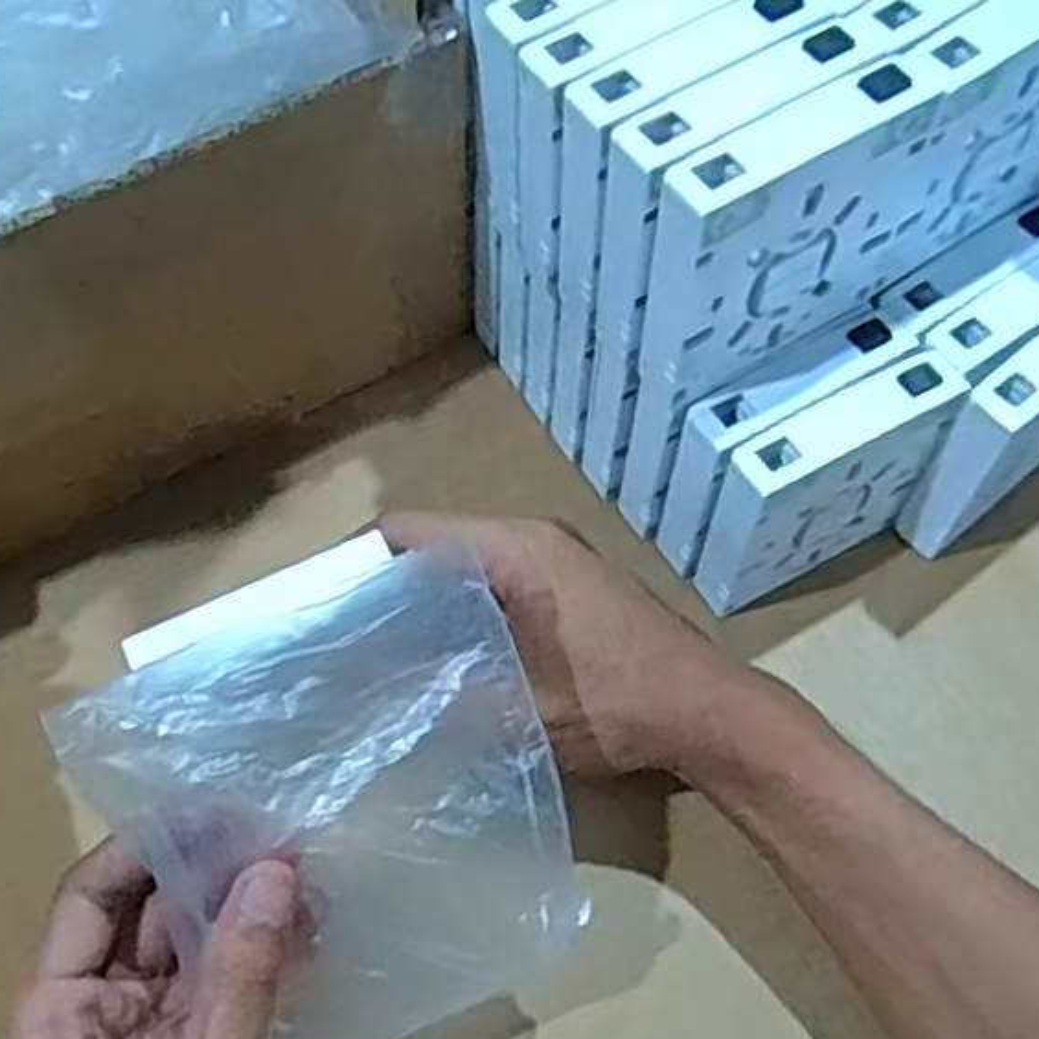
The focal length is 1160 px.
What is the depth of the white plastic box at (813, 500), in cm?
41.9
